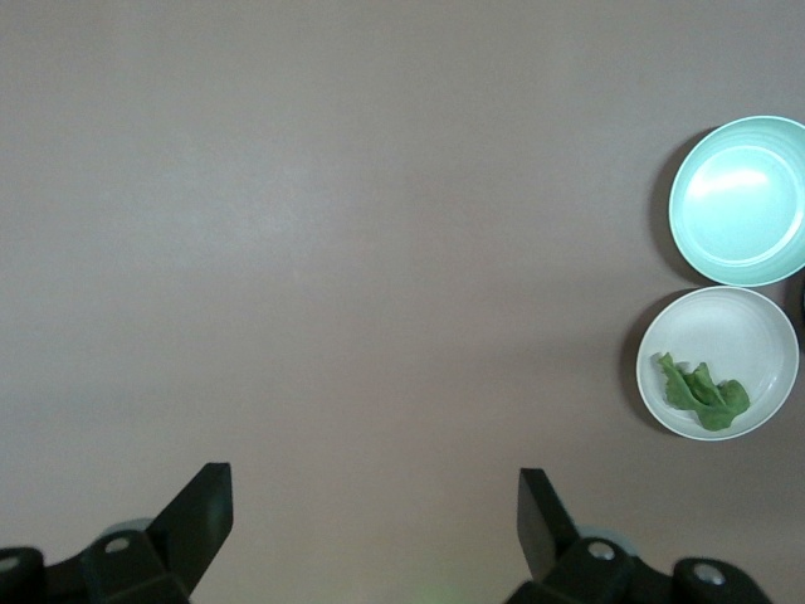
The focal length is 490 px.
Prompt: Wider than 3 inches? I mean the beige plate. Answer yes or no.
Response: Yes

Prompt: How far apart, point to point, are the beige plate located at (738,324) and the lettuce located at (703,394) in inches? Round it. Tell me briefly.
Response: About 4 inches.

